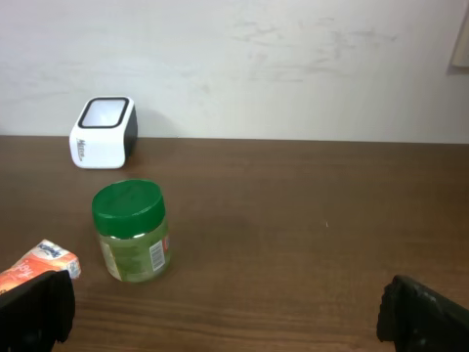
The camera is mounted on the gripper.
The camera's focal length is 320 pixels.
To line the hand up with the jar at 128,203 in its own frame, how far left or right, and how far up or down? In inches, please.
You'd move 3.4 inches left and 2.9 inches down.
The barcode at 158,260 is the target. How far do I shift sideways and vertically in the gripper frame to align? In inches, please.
You'd move 2.5 inches left and 5.3 inches down.
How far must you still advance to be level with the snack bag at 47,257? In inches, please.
Looks like 6.8 inches.
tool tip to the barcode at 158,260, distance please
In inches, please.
It's 9.1 inches.
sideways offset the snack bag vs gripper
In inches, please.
Best guess: 6.7 inches left.
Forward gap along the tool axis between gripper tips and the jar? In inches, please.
Close to 7.1 inches.
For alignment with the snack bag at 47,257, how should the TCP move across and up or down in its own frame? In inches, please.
Shift 6.7 inches left and 5.1 inches down.
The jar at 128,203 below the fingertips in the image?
No.
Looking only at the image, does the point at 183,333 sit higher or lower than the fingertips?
The point at 183,333 is lower in the image.
